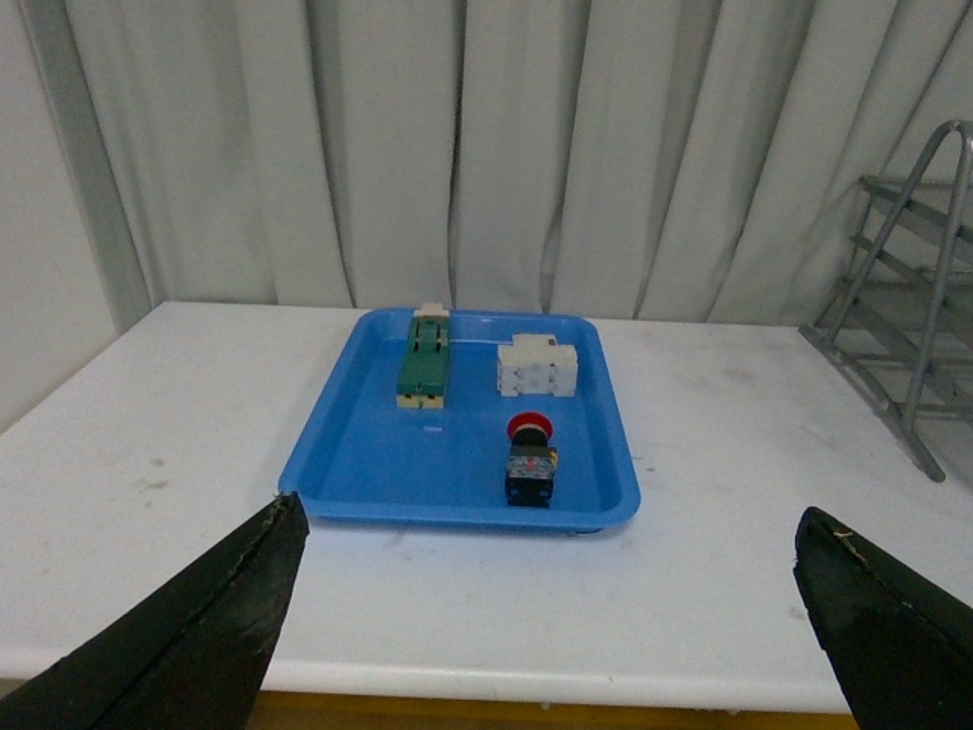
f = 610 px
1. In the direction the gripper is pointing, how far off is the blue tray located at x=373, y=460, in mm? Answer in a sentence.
Only counting the approach direction, the blue tray located at x=373, y=460 is forward of the fingertip plane by 329 mm.
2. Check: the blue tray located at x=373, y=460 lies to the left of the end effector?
Yes.
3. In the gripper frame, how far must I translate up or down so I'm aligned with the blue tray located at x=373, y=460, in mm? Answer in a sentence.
The up/down offset of the blue tray located at x=373, y=460 from the tool axis, in gripper coordinates, is 248 mm down.
